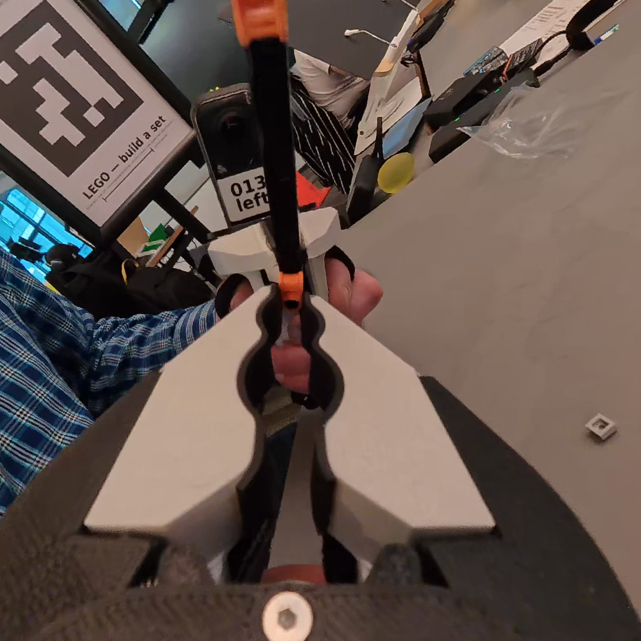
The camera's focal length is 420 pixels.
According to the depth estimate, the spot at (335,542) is 23.9 cm from the camera.
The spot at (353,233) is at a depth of 56.8 cm.
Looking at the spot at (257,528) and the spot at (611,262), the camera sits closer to the spot at (611,262).
